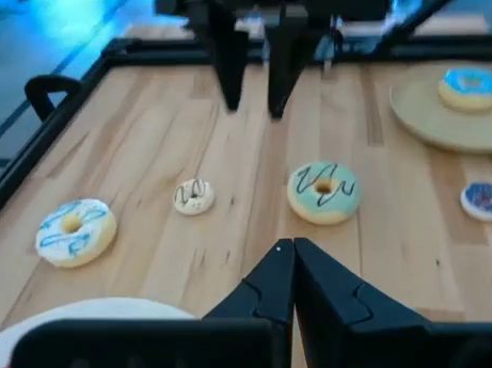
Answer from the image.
<question>Planning a pinch grasp on the tiny pale donut: how wide is it? [cm] Just the number.</question>
<answer>4.9</answer>
